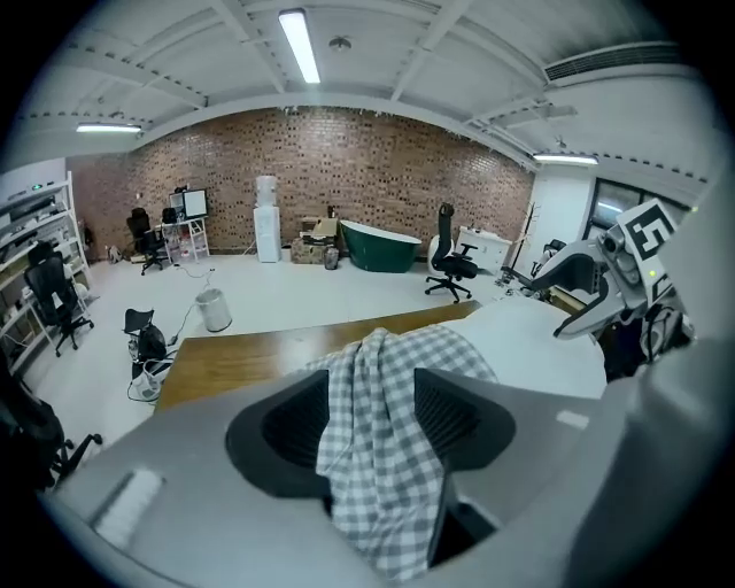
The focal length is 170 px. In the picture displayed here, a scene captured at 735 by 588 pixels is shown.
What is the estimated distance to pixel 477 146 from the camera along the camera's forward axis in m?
2.452

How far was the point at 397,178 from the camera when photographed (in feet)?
8.485

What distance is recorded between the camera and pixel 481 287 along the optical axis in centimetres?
264.9

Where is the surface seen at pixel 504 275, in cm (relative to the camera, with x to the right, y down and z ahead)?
(300.3, -27.2, 336.7)

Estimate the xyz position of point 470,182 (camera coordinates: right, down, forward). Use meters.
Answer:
(1.884, -2.006, 2.766)

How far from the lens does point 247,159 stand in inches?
79.17

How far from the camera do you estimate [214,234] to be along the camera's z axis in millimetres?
2388

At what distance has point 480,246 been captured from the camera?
3.031m

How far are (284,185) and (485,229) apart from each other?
12.893ft

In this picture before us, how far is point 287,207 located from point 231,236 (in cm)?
115.0

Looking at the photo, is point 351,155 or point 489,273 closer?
point 351,155

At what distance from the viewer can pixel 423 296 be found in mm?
2113

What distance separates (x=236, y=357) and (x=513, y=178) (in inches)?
195.02

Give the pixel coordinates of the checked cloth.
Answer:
(378, 424)

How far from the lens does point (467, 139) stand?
2380 millimetres

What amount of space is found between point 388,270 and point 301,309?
148.0 cm
